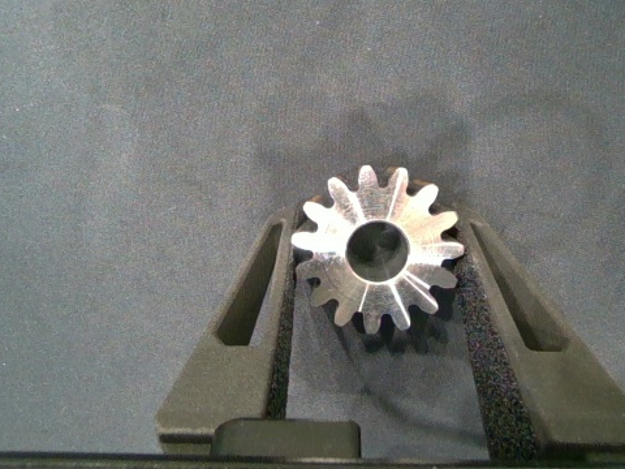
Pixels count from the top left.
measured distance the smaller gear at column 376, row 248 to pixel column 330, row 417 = 0.06 m
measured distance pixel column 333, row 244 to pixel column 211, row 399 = 0.05 m
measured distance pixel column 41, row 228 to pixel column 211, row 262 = 0.05 m
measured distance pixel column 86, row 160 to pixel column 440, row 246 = 0.11 m
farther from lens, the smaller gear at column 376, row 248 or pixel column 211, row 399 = The smaller gear at column 376, row 248
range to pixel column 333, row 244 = 0.11 m
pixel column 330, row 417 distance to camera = 0.14 m
